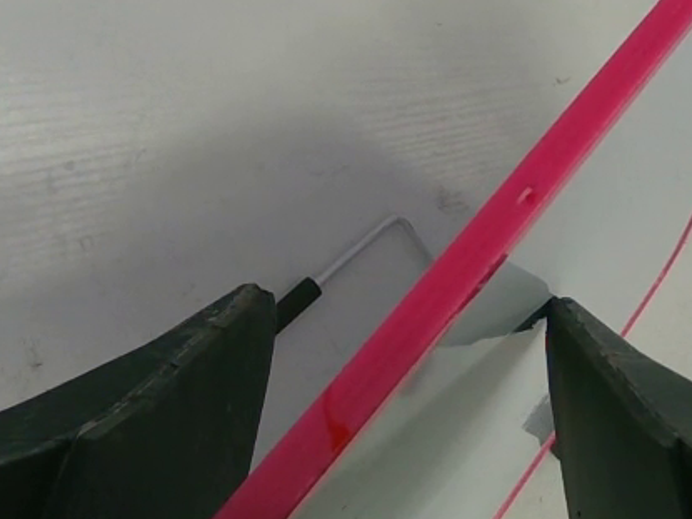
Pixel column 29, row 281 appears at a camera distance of 28 cm.
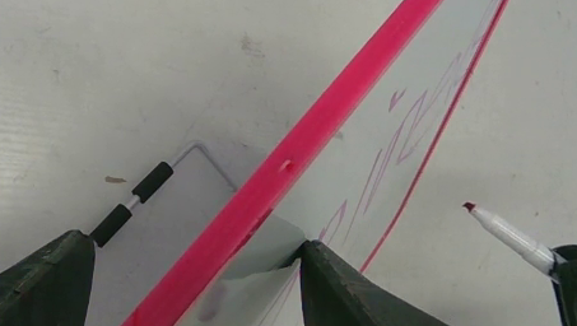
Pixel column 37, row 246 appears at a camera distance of 28 cm.
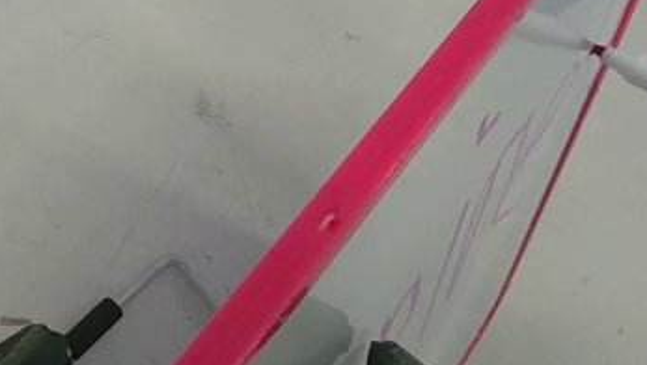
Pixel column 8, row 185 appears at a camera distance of 30 cm.
